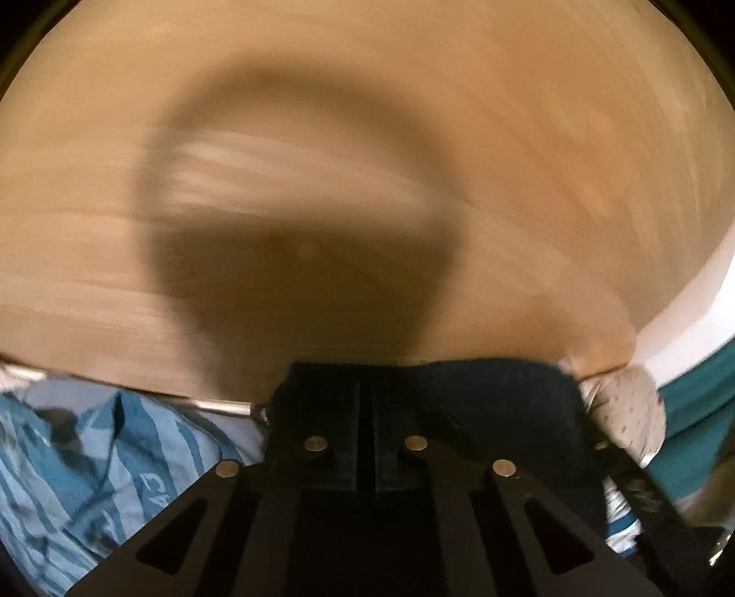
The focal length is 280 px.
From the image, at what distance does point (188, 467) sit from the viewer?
198mm

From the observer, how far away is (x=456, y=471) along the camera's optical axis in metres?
0.066

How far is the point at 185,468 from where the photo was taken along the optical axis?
0.645 ft

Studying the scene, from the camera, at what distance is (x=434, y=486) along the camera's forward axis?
62 mm

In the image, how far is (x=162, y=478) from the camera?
18.3 centimetres

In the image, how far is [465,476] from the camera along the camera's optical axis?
0.064 metres

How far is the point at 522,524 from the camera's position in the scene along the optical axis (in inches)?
1.73

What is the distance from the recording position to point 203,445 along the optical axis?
0.212 meters

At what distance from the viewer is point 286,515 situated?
0.170ft

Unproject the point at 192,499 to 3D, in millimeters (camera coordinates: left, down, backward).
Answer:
(46, 49, -52)
